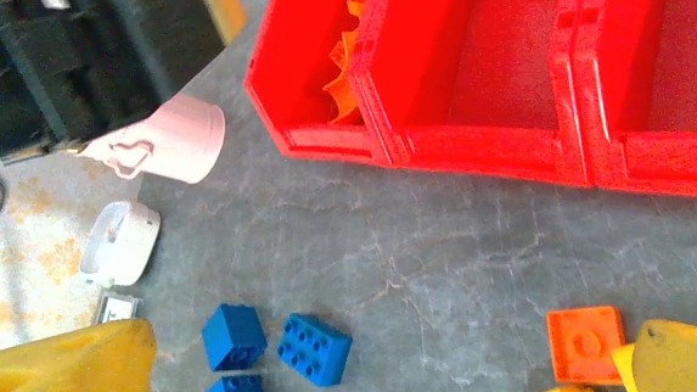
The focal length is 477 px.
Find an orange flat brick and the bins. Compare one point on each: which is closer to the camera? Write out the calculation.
Orange flat brick: pixel (586, 344), depth ≈ 21.7 cm
Bins: pixel (486, 138), depth ≈ 24.3 cm
Compare the depths: 21.7 < 24.3
Answer: orange flat brick
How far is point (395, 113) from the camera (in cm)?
27.6
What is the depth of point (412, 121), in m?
0.29
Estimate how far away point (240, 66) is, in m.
0.52
